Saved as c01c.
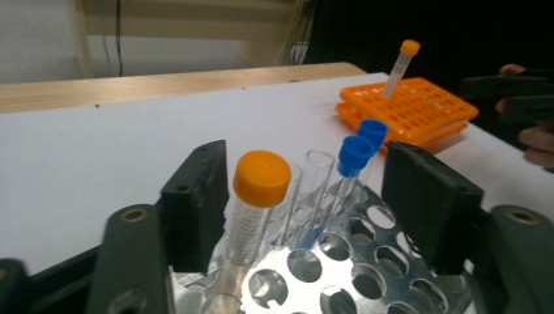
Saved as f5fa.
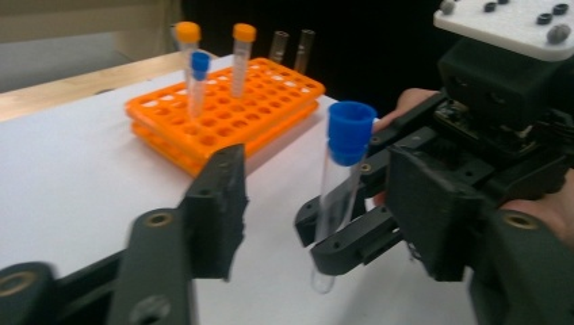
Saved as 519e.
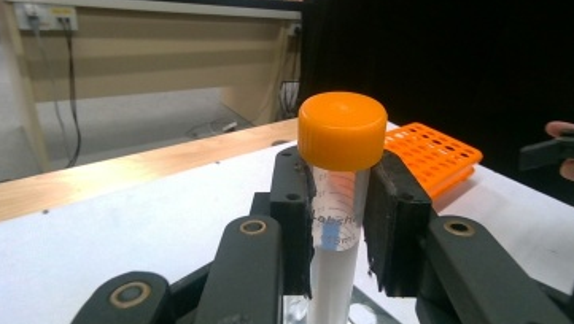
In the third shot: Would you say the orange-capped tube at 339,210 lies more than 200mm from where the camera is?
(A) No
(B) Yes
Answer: (A)
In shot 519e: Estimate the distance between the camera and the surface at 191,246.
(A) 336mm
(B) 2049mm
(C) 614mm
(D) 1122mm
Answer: (A)
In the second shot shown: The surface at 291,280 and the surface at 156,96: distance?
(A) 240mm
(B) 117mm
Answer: (A)
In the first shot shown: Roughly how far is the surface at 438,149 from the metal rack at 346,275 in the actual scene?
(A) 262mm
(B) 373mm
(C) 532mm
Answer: (B)
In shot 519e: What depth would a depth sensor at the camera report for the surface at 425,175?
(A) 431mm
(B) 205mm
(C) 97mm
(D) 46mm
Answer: (A)
